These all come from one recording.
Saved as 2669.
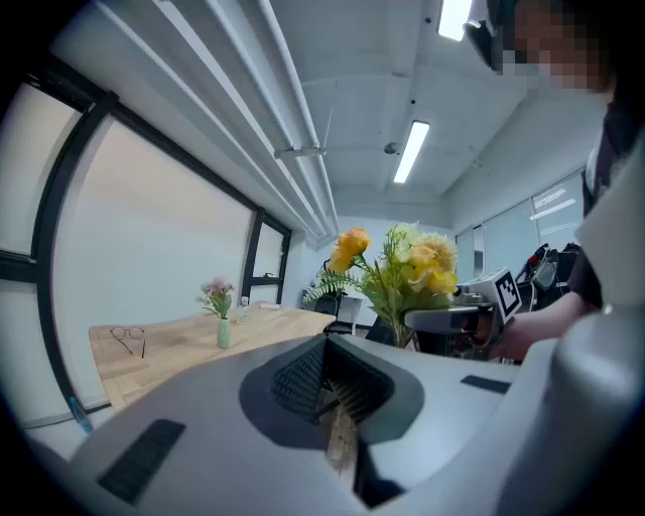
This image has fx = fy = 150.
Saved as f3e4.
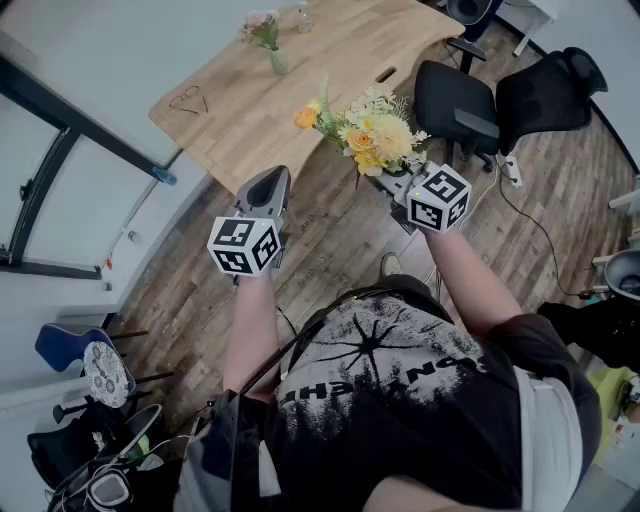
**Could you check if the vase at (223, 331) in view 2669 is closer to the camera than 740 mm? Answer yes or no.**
Yes

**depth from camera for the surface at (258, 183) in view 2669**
Around 1203 mm

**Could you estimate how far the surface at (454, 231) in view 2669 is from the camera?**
Around 2829 mm

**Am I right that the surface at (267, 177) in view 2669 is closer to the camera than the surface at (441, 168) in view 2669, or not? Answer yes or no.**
Yes

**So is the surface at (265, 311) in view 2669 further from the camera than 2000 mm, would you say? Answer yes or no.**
No

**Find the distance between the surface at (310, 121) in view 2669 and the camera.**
Around 794 mm

